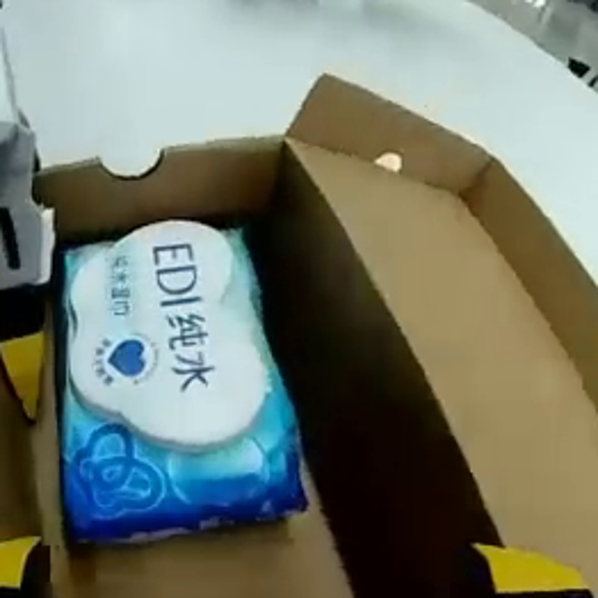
[request] Does the right half of the photo contain more or less of the wipes pack than the left half?
[reply] less
[request] A vertical line starts at the photo's centre and slides sideways. To cross the wipes pack before reaching a side edge, which way should it slide, right or left?
[reply] left
